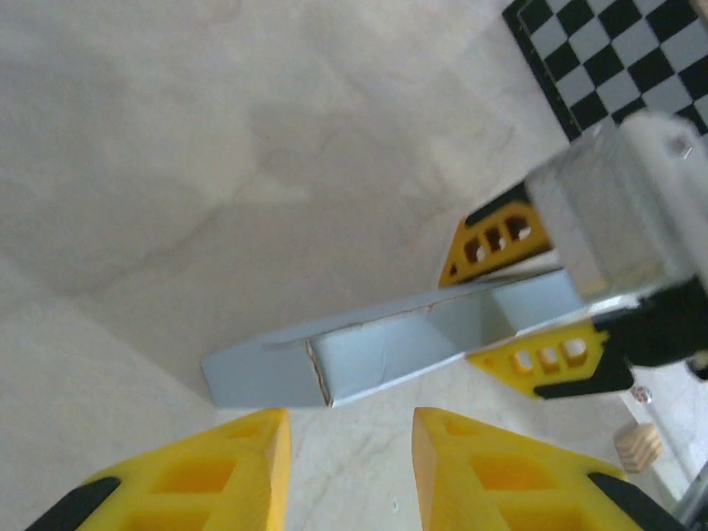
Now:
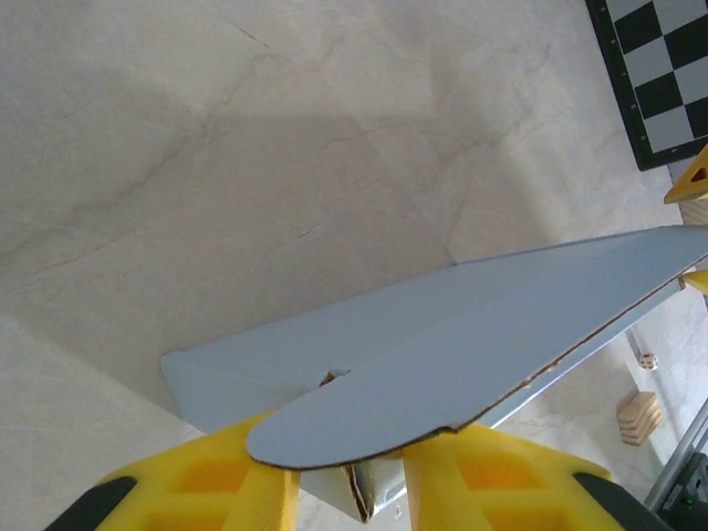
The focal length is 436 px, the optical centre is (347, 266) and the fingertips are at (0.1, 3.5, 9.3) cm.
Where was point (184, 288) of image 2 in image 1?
[218, 309]
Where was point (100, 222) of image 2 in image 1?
[163, 264]
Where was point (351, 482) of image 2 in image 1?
[314, 366]
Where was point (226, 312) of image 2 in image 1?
[248, 328]
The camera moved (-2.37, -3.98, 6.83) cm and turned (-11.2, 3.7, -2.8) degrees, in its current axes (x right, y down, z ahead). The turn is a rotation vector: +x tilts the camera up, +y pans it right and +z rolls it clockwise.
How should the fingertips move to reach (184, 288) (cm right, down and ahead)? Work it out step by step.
Same point in image 1: (218, 309)
Lens distortion: small
Corrected for the turn = (218, 309) rotated by (11.2, -3.7, 2.8) degrees = (187, 216)
Disparity in y = 216 − 288 = -72 px
Pixels from centre = 216 − 266 = -50 px
Depth = (focal length × move down − pixels from centre × move ahead) ÷ disparity = (436 × (-3.98) − (-50) × 6.83) ÷ (-72) = (-1735.28 − (-341.5)) ÷ (-72) = -1393.78 ÷ (-72) = 19.4 cm
Right of the camera = (x − centre x) × depth ÷ focal length = (184 − 347) × 19.4 ÷ 436 = -7.3 cm
Down from the camera = (y − centre y) × depth ÷ focal length = (288 − 266) × 19.4 ÷ 436 = 1.0 cm
From the fingertips = (right, down, depth) − fingertips = (-7.3, 1.0, 19.4) − (0.1, 3.5, 9.3) = (-7.4, -2.5, 10.1) cm
Between the fingers? no
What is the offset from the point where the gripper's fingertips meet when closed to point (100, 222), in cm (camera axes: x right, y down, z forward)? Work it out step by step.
Same point in image 1: (163, 264)
Lens distortion: small
Corrected for the turn = (163, 264) rotated by (11.2, -3.7, 2.8) degrees = (127, 166)
Disparity in y = 166 − 222 = -56 px
Pixels from centre = 166 − 266 = -100 px
Depth = (focal length × move down − pixels from centre × move ahead) ÷ disparity = (436 × (-3.98) − (-100) × 6.83) ÷ (-56) = (-1735.28 − (-683)) ÷ (-56) = -1052.28 ÷ (-56) = 18.8 cm
Right of the camera ≈ -10.8 cm
Down from the camera ≈ -1.9 cm
From the fingertips = (right, down, depth) − fingertips = (-10.8, -1.9, 18.8) − (0.1, 3.5, 9.3) = (-10.9, -5.4, 9.5) cm
Between the fingers? no
